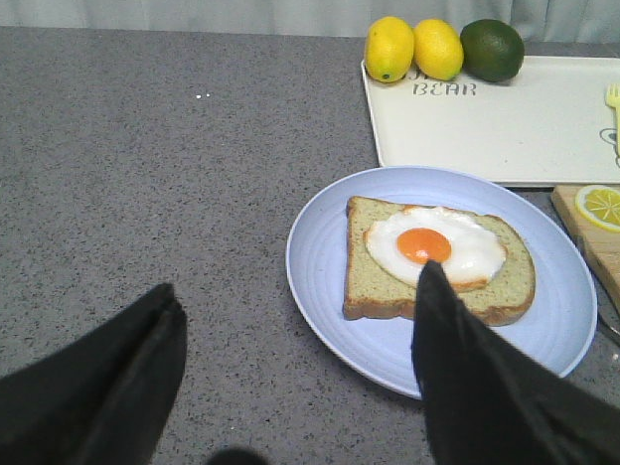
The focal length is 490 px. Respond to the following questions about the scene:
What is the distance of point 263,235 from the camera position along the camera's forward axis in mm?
426

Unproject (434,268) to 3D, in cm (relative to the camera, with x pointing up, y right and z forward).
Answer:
(-0.9, 3.0, 11.7)

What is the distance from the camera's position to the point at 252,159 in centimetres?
50.1

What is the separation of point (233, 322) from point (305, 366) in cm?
6.3

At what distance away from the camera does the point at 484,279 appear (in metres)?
0.35

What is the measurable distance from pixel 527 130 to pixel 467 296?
0.923 feet

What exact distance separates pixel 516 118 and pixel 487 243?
0.25 meters

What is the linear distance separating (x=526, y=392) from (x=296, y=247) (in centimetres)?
31.0

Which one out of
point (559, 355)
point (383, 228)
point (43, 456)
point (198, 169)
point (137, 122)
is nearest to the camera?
point (43, 456)

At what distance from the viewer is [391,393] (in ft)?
1.07

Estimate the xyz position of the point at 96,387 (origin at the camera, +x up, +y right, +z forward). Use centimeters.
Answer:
(-2.3, -3.2, 7.5)

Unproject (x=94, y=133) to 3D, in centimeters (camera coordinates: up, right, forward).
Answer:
(10.6, -23.1, 52.3)

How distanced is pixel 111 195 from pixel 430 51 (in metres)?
0.41

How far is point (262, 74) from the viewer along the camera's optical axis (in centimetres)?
62.7

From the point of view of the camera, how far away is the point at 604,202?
0.43 metres

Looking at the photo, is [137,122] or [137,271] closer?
[137,271]

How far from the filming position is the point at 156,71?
0.62 m

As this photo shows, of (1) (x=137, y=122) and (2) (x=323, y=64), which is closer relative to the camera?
(1) (x=137, y=122)

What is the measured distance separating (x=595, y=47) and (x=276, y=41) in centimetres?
47.1

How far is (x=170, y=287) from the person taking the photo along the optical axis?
0.10 m

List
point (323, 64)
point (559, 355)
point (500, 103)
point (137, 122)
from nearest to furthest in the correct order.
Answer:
point (559, 355), point (137, 122), point (500, 103), point (323, 64)

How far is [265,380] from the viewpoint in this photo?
1.085 feet

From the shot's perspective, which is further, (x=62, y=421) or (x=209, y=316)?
(x=209, y=316)
